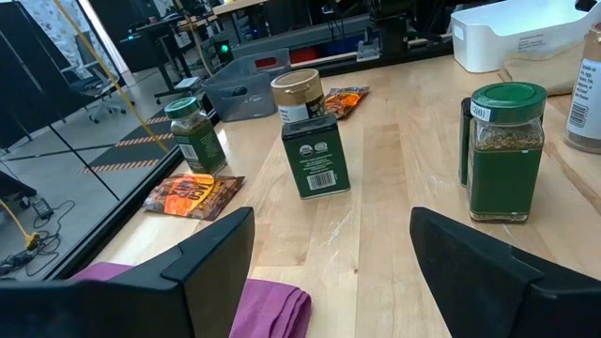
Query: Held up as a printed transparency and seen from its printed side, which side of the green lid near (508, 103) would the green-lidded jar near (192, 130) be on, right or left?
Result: Left.
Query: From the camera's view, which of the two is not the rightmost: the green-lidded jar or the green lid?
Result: The green-lidded jar.
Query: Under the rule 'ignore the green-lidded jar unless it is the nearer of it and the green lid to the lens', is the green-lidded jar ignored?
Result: Yes.
